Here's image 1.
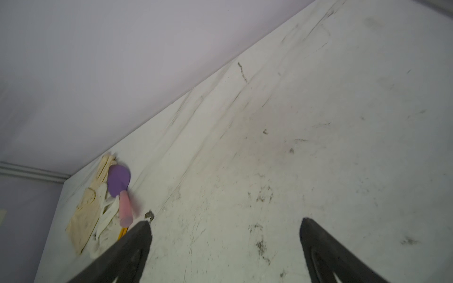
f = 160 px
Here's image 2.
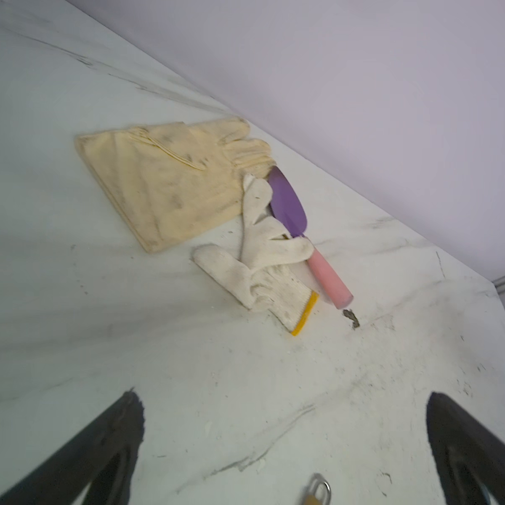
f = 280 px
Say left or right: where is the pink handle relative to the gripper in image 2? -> right
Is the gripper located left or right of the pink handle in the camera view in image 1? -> right
